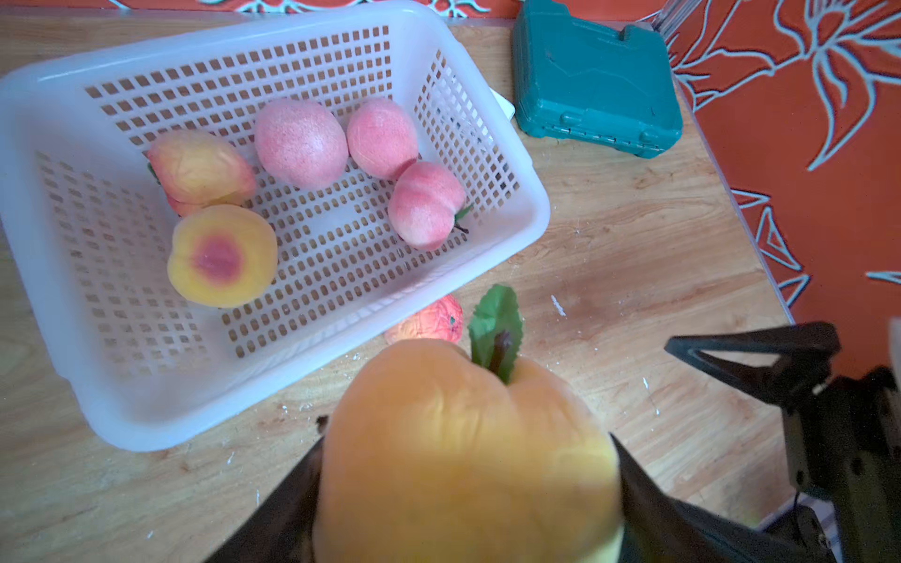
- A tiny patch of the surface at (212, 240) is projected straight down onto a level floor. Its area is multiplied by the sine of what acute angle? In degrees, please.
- approx. 71°
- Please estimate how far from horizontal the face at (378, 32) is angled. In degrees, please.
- approx. 79°
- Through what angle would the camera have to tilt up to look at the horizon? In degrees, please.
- approx. 70°
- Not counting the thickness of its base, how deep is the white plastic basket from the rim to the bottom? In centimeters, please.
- approx. 10 cm
